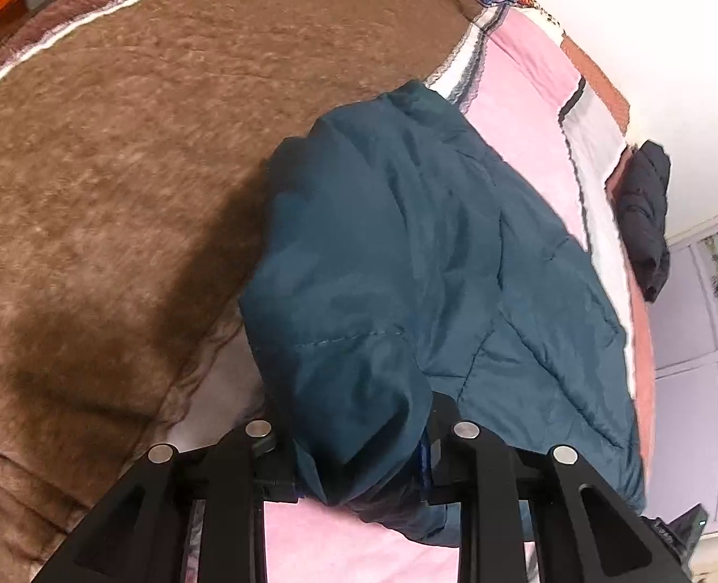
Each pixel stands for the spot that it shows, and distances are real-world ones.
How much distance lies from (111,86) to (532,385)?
1.189 feet

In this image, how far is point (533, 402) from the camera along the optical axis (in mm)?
196

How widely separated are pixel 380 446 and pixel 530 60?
1.202 metres

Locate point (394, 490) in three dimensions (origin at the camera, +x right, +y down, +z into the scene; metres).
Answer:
(0.011, 0.062, 0.090)

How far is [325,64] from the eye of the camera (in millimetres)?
262

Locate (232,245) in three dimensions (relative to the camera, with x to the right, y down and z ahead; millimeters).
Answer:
(-73, -27, 181)

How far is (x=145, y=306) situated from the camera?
0.148 m

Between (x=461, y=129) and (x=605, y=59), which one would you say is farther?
(x=605, y=59)

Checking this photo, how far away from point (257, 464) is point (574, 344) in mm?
265

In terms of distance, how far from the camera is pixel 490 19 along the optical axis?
28.05 inches

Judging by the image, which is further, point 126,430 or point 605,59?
point 605,59

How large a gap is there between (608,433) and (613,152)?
1.267m

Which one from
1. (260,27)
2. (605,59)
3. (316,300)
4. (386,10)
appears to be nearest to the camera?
(316,300)

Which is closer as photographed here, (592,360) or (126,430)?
(126,430)

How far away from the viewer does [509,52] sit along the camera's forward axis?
2.528 ft

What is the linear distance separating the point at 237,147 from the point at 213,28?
14.4 centimetres

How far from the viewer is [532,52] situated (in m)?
0.775

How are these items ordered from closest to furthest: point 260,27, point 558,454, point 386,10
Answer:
point 558,454 < point 260,27 < point 386,10

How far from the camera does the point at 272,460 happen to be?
0.240 ft

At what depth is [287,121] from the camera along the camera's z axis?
0.731 ft

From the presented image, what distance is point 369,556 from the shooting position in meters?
0.170

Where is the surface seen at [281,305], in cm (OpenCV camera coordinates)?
(-2.4, 0.4, 10.1)

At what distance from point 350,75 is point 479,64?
434 mm
